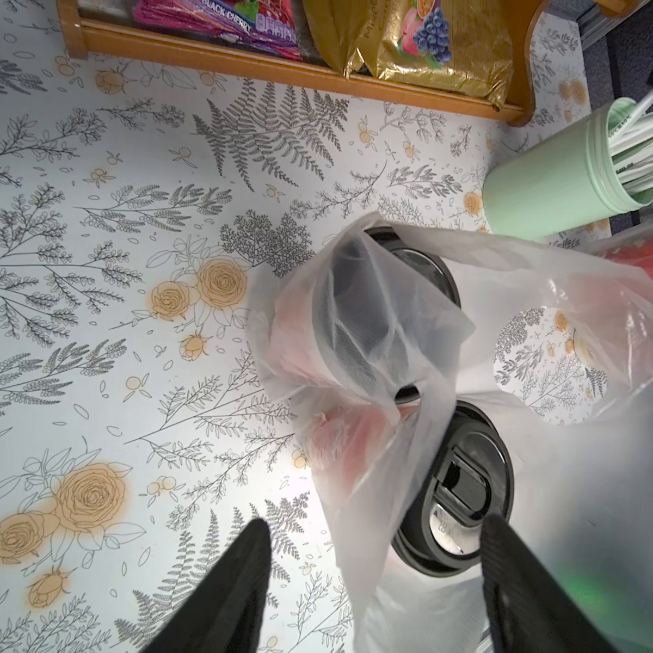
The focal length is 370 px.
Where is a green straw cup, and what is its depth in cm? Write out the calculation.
Position in the image: (556, 189)
Endpoints: (554, 135), (580, 225)
Size in the image = √((580 - 554)² + (225 - 135)²) = 94 px
True size ≈ 9.6 cm
Depth = focal length · true size / size in the image = 370 · 9.6 / 94 = 37.8 cm
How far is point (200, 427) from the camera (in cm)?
29.7
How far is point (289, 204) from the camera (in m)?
0.345
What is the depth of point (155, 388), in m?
0.283
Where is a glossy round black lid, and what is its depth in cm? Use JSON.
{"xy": [469, 486], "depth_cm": 19.5}
